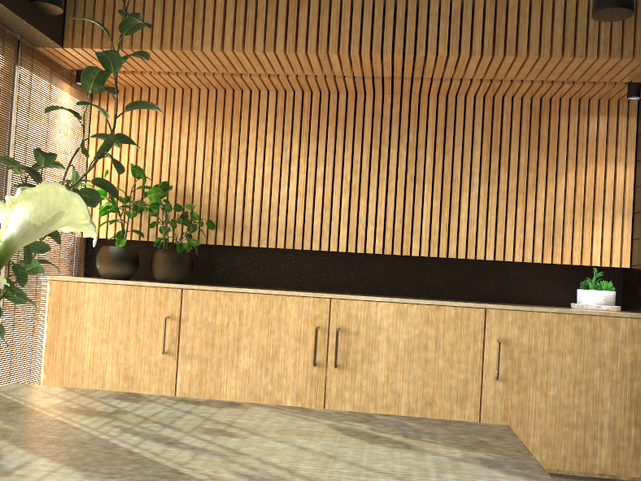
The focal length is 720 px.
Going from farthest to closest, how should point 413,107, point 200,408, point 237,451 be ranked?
point 413,107 > point 200,408 > point 237,451

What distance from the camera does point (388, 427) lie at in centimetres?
231

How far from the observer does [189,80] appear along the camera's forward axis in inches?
250

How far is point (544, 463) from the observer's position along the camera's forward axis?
5.58 metres

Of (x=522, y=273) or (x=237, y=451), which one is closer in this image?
(x=237, y=451)

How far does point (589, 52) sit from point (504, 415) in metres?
2.76

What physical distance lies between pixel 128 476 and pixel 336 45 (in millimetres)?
4326

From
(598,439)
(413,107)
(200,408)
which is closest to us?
(200,408)

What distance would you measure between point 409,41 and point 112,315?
3237mm

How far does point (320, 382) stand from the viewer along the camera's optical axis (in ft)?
19.0

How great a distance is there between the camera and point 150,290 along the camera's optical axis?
5.96 meters

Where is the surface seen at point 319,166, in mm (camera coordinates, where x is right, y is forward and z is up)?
(-13, 6497, 664)

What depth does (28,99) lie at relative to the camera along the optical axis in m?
5.60

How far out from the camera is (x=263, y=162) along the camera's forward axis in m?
6.61

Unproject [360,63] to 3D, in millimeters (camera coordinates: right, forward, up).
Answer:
(314, 5704, 1389)

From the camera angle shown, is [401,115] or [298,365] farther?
[401,115]

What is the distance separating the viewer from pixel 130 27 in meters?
3.92

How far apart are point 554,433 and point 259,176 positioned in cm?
328

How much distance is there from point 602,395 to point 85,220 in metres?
5.50

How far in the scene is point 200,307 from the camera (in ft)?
19.4

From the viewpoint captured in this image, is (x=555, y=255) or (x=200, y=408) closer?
(x=200, y=408)

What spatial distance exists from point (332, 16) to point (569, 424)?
358 cm

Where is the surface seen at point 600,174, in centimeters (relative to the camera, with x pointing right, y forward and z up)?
(239, 626, 56)
